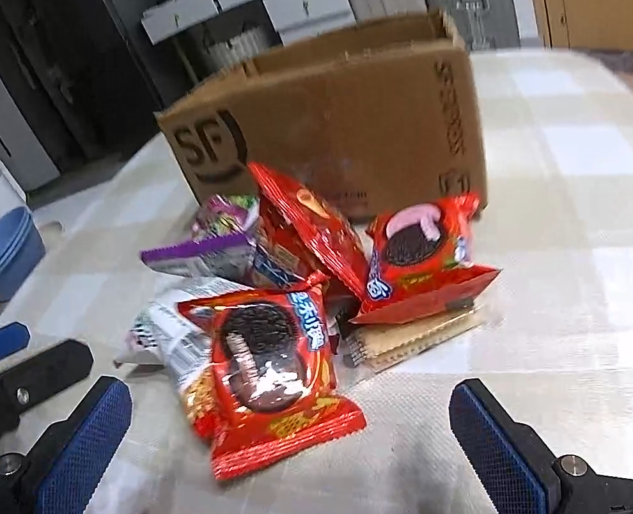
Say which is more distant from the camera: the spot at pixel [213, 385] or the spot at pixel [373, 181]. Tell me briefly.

The spot at pixel [373, 181] sits farther back.

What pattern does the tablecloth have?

A checked pattern

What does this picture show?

A gripper reaches toward a pile of wrapped snacks in front of a cardboard box on a cloth-covered table.

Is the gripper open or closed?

The gripper is open.

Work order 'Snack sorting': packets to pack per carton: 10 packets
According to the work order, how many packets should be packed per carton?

10 packets

